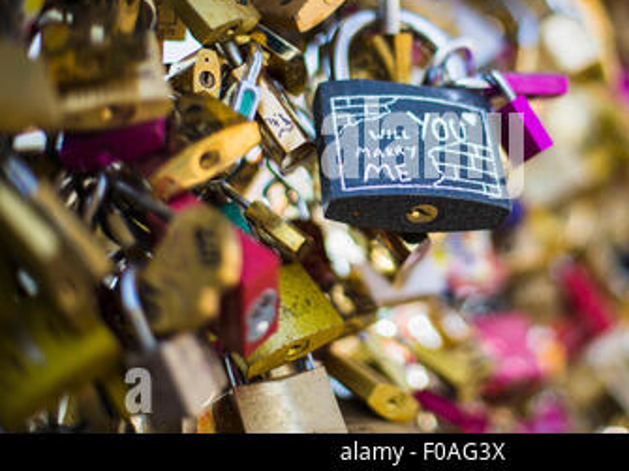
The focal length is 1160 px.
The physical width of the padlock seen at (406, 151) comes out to 50 millimeters.
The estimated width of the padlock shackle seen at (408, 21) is 27 millimeters.
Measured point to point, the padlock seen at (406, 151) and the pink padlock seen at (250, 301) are 64 millimeters apart.
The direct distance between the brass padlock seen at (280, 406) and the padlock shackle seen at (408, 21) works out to 131 millimeters.
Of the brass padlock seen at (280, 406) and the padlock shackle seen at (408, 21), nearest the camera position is the brass padlock.
